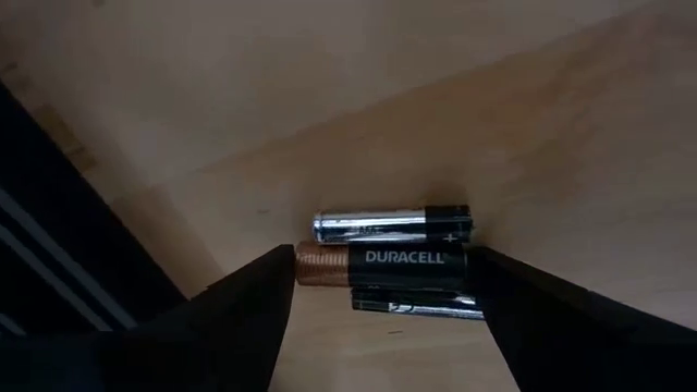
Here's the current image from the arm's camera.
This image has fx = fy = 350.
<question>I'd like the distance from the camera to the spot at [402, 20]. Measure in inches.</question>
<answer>It's 3.0 inches away.</answer>
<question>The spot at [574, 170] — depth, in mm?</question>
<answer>Depth: 88 millimetres.</answer>
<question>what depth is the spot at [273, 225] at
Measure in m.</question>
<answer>The depth is 0.114 metres.</answer>
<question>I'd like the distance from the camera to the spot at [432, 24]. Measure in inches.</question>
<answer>3.0 inches from the camera.</answer>
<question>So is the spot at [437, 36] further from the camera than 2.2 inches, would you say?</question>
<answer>yes</answer>
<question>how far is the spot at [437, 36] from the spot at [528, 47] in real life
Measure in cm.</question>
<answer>I get 2.0 centimetres.</answer>
